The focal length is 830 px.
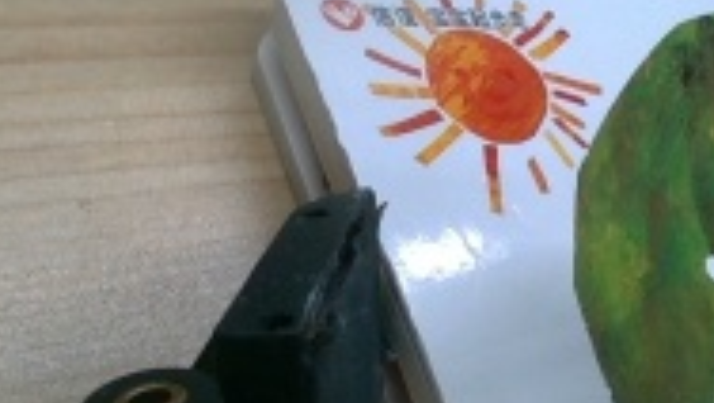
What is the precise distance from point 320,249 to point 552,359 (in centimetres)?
3.4

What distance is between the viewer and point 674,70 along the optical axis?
0.505 feet

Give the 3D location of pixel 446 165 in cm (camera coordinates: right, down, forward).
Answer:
(1.2, -0.5, 11.0)

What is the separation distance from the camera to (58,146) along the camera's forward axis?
0.403 ft

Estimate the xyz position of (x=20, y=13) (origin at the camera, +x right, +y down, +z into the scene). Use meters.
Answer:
(-0.050, -0.028, 0.132)

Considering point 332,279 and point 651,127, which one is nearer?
point 332,279

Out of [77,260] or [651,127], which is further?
[651,127]

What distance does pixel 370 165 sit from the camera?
10.4 cm

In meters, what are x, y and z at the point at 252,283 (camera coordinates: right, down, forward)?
(-0.009, 0.008, 0.078)

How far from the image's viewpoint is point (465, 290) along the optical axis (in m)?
0.099

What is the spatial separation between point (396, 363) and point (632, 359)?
0.030 meters

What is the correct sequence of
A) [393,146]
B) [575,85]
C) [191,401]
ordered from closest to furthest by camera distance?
[191,401], [393,146], [575,85]

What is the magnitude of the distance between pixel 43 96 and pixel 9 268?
0.028m

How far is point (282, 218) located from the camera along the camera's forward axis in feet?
0.420

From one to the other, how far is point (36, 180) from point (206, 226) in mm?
23

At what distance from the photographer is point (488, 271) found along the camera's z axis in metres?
0.101

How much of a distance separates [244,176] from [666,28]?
0.090 metres

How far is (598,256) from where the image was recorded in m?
0.112

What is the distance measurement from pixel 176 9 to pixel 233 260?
0.047 m

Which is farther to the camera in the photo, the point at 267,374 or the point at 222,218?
the point at 222,218

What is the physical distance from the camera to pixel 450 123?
116 millimetres

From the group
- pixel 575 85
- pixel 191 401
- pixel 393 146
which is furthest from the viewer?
pixel 575 85

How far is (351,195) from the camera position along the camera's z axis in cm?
9.6
